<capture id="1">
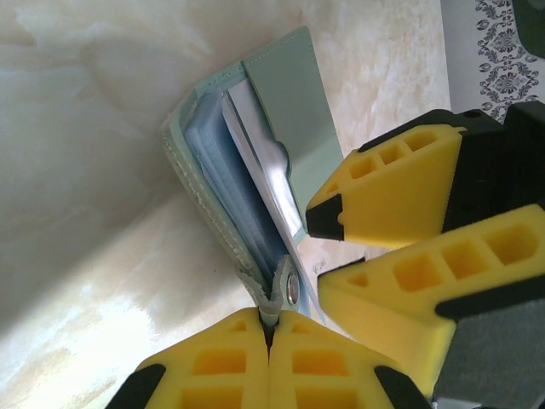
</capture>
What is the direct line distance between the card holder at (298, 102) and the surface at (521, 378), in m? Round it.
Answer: about 0.16 m
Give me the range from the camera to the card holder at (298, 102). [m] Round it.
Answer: about 0.19 m
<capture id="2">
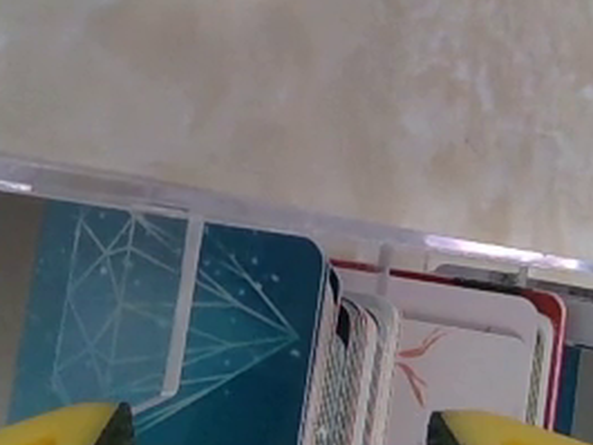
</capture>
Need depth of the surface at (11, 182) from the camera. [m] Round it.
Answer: about 0.14 m
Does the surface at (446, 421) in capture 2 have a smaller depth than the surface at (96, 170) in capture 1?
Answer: yes
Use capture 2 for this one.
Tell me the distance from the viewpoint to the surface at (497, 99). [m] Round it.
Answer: about 0.26 m
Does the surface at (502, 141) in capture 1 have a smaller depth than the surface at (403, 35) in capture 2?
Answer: yes
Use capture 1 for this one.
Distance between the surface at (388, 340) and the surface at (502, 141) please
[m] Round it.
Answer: about 0.08 m
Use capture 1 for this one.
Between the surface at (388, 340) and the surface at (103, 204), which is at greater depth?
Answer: the surface at (103, 204)
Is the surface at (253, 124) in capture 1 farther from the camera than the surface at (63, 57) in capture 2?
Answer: yes
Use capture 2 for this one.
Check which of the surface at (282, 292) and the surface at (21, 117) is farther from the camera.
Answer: the surface at (21, 117)
